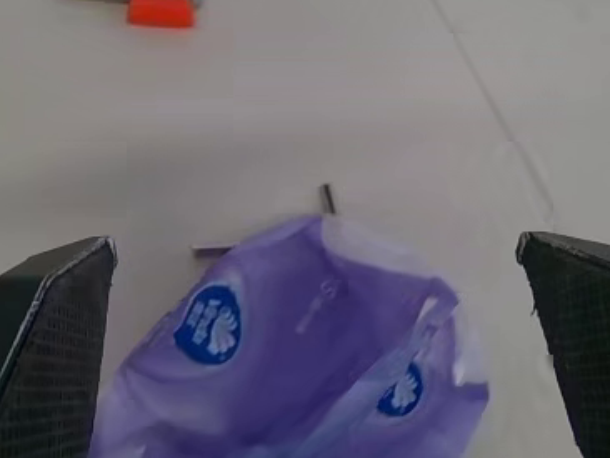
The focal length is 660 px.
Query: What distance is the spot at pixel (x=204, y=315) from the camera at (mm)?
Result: Approximately 214 mm.
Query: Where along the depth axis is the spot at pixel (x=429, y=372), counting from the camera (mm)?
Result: Its depth is about 229 mm.
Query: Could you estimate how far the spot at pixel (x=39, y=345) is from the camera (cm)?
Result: Around 6.8 cm.
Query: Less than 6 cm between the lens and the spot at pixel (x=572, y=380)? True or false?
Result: False
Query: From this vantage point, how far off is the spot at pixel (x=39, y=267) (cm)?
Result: Depth: 8.0 cm.
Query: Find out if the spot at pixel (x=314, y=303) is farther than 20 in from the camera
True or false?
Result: False
